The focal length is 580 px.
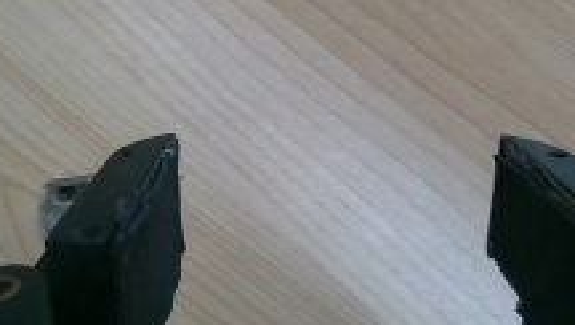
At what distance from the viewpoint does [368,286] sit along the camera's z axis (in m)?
0.18

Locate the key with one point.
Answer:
(62, 198)

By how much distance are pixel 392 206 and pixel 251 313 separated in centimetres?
5.6

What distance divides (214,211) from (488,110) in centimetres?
10.0

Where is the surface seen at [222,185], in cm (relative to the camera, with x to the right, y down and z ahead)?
(-2.1, 0.7, 19.2)

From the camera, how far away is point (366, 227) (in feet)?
0.61

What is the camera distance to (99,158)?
19.5cm

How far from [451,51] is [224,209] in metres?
0.10

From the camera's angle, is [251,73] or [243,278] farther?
[251,73]

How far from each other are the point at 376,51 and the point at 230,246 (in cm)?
8.6

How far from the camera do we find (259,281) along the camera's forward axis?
18.2 cm

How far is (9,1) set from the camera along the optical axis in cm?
21.5

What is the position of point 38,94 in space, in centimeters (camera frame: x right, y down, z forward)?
(-8.8, -2.4, 20.3)

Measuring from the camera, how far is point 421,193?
7.51 inches

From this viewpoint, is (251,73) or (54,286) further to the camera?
(251,73)

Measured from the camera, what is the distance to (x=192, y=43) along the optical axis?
20.9 centimetres

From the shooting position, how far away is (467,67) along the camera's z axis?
0.20m

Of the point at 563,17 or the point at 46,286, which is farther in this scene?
the point at 563,17
